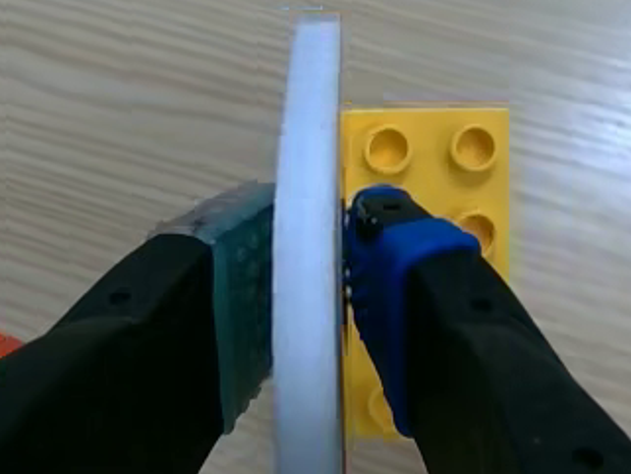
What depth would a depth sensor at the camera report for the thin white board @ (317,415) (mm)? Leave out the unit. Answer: 76
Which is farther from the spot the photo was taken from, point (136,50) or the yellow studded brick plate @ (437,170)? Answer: point (136,50)
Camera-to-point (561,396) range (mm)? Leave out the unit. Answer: 70
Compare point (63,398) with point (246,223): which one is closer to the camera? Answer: point (63,398)
